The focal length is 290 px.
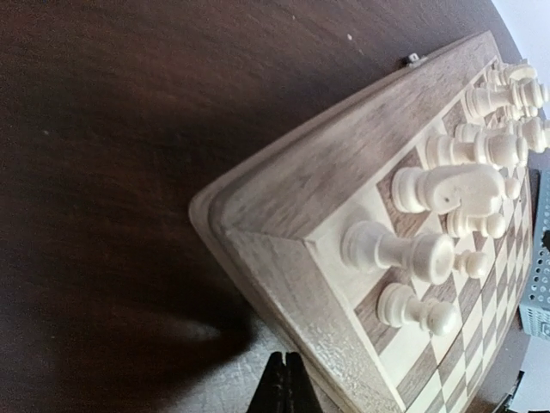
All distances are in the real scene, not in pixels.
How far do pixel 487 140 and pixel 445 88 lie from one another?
0.039 m

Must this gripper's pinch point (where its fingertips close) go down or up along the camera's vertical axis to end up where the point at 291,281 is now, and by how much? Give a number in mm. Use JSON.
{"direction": "up", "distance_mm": 35}

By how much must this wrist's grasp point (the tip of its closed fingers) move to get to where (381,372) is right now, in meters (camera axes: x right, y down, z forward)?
(0.040, 0.012, 0.011)

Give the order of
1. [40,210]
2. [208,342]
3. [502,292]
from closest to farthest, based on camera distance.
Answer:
[40,210]
[208,342]
[502,292]

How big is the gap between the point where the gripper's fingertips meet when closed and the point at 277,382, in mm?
22

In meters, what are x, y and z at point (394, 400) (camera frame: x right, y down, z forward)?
(0.053, 0.089, 0.113)

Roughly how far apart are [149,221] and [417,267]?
7.5 cm

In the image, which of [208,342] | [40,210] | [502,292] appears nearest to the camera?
[40,210]

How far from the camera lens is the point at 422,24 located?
15.3cm

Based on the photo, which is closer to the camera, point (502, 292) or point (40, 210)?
point (40, 210)

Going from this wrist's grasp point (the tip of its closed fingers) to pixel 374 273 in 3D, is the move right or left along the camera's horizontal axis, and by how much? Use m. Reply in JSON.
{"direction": "right", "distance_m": 0.030}

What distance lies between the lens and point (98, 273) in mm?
72

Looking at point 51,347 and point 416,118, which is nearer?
point 51,347

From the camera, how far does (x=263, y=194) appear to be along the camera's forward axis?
0.237 ft

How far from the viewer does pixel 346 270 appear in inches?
3.47

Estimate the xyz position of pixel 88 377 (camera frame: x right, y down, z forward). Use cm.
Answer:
(-6.3, 5.2, 6.9)

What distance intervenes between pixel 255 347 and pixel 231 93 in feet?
0.300

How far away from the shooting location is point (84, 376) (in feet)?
0.225

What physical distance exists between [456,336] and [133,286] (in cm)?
17.1

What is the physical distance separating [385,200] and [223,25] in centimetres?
8.5

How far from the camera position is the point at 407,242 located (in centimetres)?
7.1

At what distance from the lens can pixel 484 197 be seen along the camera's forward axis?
72 millimetres

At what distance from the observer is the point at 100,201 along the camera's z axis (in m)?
0.072

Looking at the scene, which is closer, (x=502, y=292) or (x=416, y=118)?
(x=416, y=118)

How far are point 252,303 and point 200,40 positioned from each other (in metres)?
0.091

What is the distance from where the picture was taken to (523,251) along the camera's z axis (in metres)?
0.234

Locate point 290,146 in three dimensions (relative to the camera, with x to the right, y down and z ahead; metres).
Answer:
(0.002, -0.019, 0.077)
